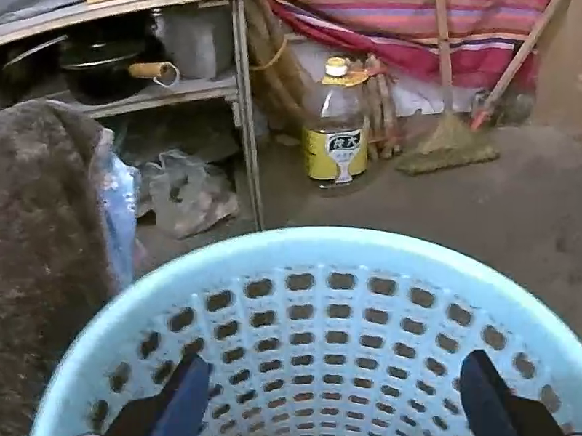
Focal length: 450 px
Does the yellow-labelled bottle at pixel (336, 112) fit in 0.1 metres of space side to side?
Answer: no
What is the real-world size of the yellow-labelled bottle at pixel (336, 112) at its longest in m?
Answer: close to 0.315 metres
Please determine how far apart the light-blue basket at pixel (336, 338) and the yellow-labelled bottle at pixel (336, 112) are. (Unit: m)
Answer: That's roughly 0.826 metres.
